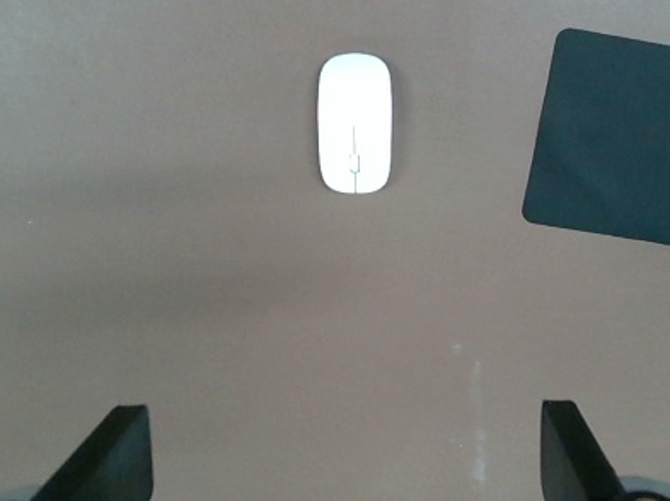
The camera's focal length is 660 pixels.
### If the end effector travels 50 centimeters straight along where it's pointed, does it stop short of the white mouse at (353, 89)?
No.

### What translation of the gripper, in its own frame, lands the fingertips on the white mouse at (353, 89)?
Left by 2.0 centimeters, then up by 9.1 centimeters, then forward by 36.9 centimeters.

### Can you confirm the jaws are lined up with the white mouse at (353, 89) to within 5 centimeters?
No.

